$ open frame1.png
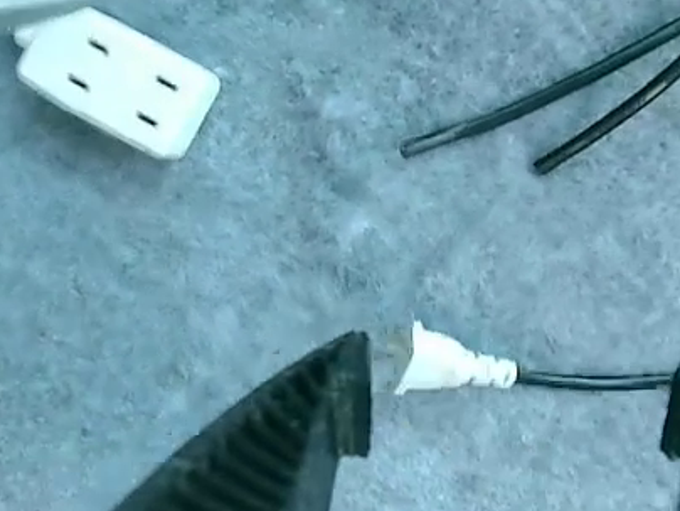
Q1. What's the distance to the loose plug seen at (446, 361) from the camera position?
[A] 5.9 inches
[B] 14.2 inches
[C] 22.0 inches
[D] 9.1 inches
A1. [D]

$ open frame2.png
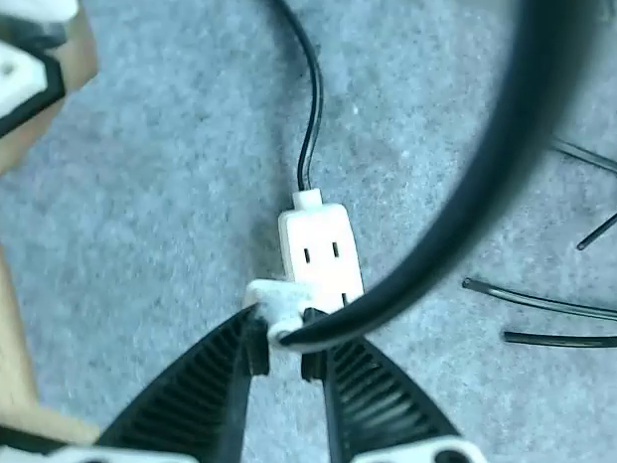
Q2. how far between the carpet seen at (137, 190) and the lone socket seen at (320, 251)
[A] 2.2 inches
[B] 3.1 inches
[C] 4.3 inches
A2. [B]

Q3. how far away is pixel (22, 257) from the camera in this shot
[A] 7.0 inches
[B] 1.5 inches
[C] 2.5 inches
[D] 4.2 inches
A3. [A]

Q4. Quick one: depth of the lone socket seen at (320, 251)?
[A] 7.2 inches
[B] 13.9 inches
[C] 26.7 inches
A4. [A]

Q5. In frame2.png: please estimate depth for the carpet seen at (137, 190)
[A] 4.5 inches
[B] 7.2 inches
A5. [B]

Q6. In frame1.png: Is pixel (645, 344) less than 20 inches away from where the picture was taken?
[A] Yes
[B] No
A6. [A]

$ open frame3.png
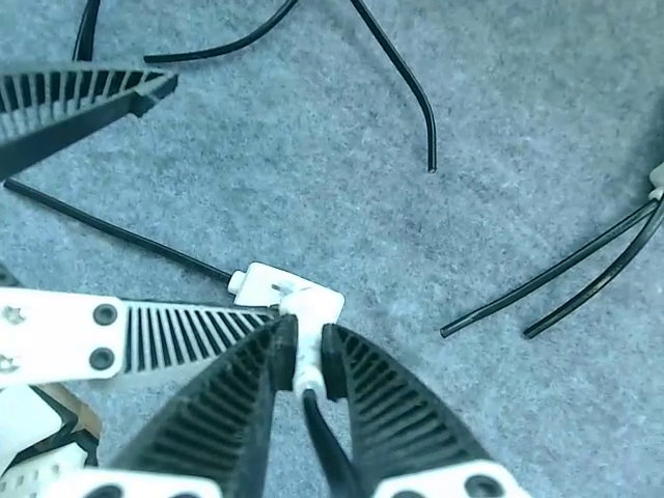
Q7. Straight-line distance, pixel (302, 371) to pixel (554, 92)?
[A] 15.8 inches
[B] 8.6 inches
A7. [B]

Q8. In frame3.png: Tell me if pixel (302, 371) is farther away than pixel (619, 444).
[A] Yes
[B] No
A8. [B]

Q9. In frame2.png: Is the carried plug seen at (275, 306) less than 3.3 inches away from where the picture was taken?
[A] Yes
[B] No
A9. [B]

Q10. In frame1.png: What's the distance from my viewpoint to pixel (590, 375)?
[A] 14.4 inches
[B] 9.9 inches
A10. [B]

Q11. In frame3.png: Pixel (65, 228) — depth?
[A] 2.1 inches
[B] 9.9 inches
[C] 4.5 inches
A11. [B]

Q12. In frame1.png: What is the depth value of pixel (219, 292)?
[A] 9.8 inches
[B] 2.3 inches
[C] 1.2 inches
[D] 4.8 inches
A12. [A]

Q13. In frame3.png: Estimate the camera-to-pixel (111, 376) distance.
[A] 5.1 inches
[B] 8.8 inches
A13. [A]

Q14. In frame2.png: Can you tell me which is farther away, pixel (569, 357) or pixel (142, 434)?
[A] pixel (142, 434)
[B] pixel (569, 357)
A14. [B]

